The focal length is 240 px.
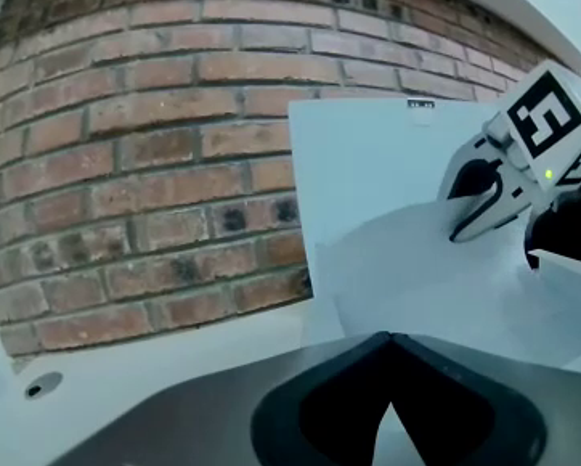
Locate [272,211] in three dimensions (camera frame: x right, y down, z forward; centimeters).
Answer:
(-2.9, -3.3, 38.7)

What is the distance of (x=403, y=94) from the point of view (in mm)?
400

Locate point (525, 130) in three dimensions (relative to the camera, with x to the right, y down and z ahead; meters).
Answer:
(0.169, -0.079, 0.115)

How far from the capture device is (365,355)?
85 millimetres

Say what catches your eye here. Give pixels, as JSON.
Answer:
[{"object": "red brick wall", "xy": [124, 134]}]

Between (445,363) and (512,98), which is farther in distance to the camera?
(512,98)

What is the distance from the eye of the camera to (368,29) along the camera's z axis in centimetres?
37.3

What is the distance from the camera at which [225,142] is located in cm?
36.5

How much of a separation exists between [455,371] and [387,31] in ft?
1.887

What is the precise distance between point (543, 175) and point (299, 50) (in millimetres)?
411

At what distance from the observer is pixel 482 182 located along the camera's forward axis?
0.208 metres

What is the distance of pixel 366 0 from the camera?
0.363 meters

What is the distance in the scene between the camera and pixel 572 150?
80 mm

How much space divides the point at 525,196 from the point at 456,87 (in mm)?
451

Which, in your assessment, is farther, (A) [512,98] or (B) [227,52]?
(B) [227,52]

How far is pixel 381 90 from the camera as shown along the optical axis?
393 mm

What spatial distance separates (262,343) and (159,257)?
7.46 inches
